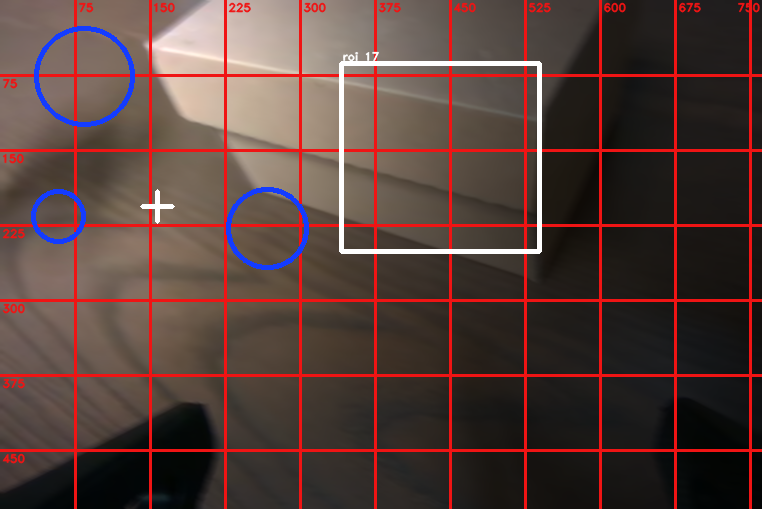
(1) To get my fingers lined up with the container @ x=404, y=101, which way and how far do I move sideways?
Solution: 0.010 m left
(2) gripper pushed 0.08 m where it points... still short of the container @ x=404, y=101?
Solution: yes
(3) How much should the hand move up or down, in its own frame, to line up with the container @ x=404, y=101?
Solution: 0.053 m up
